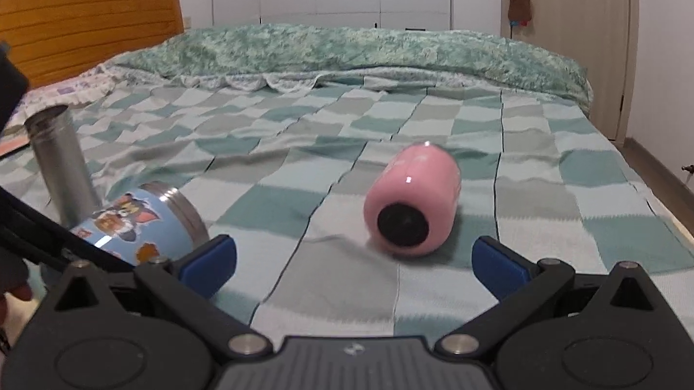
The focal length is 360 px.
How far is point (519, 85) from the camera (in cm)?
93.9
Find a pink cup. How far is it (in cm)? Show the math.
Pixel: (413, 200)
Endpoints: (370, 189), (457, 209)
Apparent size = √((457 - 370)² + (209 - 189)²) = 89 px
Real size ≈ 8.1 cm
Depth = focal length × real size / apparent size = 360 × 8.1 / 89 = 32.8 cm
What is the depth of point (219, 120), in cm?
74.4
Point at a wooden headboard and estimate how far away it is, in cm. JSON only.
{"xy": [72, 21], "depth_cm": 128.8}
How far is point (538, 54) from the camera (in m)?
1.027
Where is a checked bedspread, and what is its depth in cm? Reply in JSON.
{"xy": [524, 200], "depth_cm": 39.8}
